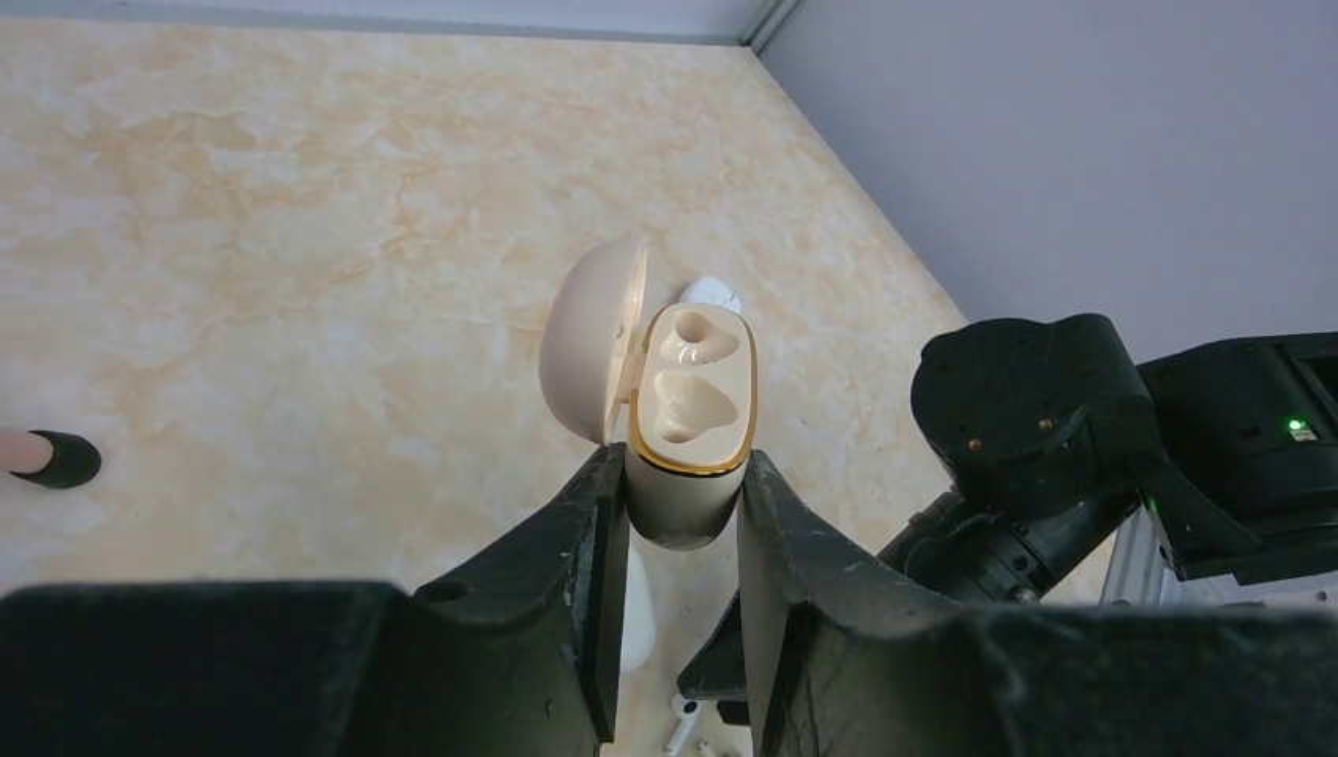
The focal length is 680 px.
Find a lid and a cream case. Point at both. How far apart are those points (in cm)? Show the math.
Lid: at (597, 306), depth ≈ 12.0 cm
Cream case: at (680, 374), depth ≈ 12.4 cm
Gap across the image ≈ 1.9 cm
Depth gap = 12.4 − 12.0 = 0.4 cm
Straight-line distance = √(gap across the image² + depth gap²) = √(1.9² + 0.4²) = 1.9 cm
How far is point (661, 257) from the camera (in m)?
0.53
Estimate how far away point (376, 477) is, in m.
0.32
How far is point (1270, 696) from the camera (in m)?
0.03
